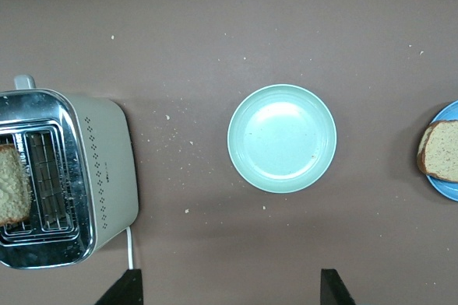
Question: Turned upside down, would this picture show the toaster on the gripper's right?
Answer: Yes.

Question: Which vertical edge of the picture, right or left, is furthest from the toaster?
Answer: Right.

